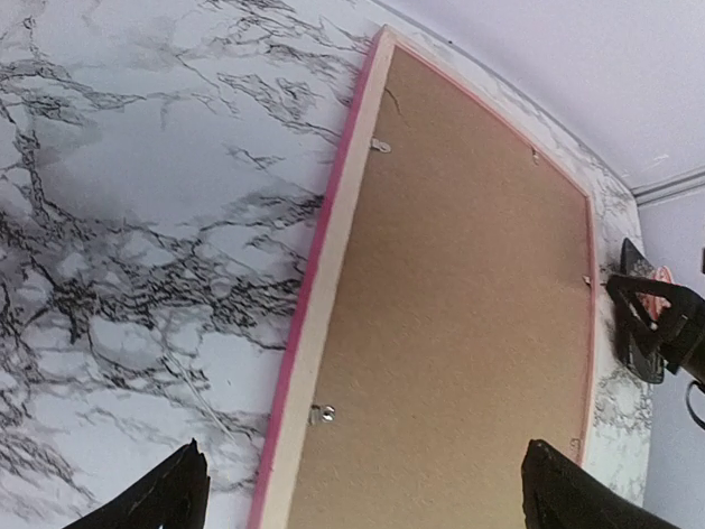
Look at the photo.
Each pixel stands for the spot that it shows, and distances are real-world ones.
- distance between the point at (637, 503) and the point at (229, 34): 807 mm
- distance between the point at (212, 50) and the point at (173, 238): 134 mm
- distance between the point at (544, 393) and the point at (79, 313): 347 mm
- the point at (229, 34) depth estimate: 225 mm
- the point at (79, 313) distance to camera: 153 mm
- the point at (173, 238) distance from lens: 185 mm
